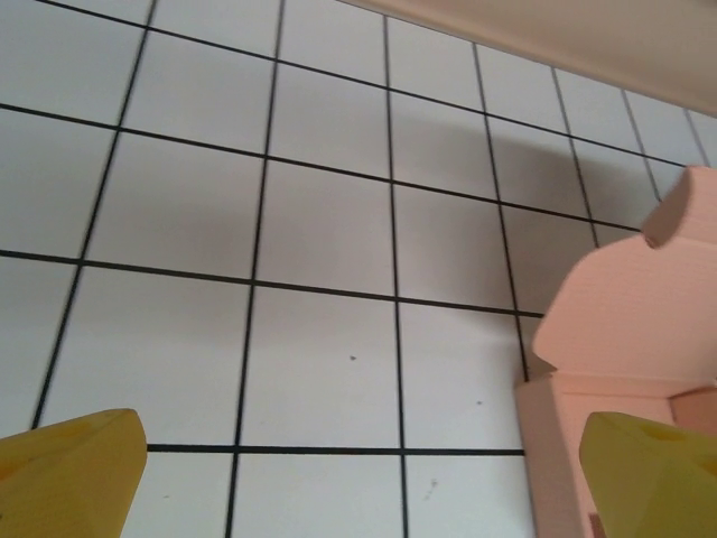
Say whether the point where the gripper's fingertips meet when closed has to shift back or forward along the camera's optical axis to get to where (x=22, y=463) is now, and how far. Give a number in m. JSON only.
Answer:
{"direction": "back", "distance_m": 0.024}

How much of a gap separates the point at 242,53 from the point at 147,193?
152mm

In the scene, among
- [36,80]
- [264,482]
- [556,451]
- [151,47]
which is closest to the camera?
[264,482]

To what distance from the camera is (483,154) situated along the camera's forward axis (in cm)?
40.0

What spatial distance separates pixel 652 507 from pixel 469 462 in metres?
0.227

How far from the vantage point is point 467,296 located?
333mm

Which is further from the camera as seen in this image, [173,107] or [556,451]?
[173,107]

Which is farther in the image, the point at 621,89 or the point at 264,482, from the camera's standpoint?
the point at 621,89

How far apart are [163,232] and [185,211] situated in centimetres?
2.1

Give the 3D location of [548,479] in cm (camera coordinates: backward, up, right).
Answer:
(-27.3, -12.9, 11.9)

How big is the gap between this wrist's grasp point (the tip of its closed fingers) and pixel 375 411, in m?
0.191

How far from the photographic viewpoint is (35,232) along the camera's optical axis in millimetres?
256

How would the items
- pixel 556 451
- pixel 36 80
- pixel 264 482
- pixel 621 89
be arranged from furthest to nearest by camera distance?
pixel 621 89
pixel 36 80
pixel 556 451
pixel 264 482

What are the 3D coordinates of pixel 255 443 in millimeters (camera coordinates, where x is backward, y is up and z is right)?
(-249, -97, -57)

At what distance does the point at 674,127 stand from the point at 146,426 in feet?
2.045

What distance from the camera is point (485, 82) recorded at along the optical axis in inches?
17.42

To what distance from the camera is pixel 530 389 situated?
0.970ft

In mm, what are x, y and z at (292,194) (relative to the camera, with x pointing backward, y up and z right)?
(-321, 56, -46)

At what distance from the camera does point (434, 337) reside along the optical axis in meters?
0.310

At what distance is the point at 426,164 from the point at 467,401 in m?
0.194

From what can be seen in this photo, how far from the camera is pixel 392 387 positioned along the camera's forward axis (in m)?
0.287

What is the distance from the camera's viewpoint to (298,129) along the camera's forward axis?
34.6 cm

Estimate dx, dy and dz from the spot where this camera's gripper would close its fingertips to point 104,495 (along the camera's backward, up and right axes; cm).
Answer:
(1.3, -0.7, -4.8)

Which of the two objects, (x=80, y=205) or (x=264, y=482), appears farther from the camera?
(x=80, y=205)

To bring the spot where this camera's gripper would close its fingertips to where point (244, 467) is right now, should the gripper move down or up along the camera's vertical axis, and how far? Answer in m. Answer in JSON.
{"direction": "down", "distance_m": 0.074}

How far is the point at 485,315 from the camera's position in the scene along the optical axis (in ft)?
1.088

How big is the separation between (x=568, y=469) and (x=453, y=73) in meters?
0.357
